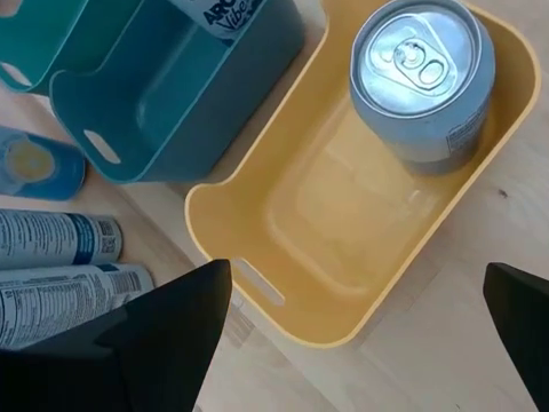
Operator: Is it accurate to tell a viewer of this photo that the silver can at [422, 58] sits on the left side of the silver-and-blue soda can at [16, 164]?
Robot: no
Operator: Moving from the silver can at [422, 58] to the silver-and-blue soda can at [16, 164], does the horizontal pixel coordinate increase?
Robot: no
